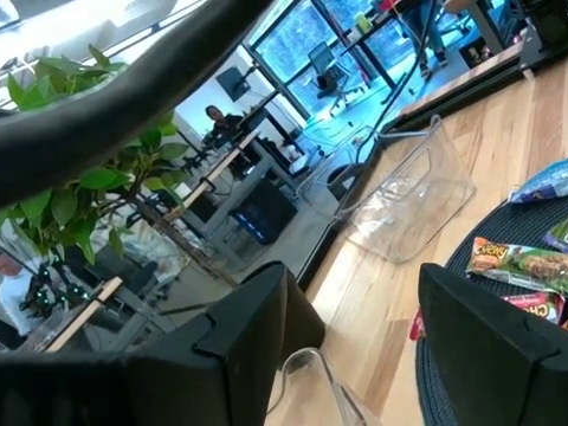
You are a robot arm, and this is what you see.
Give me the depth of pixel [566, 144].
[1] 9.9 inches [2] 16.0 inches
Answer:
[2]
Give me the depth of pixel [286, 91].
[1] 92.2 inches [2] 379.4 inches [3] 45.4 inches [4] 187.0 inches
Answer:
[4]
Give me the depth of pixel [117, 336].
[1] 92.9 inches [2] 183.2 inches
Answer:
[1]
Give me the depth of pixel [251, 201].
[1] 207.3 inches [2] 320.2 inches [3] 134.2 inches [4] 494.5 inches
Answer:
[3]
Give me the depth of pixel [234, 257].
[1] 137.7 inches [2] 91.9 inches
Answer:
[1]
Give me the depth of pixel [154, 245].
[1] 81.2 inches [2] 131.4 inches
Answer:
[2]
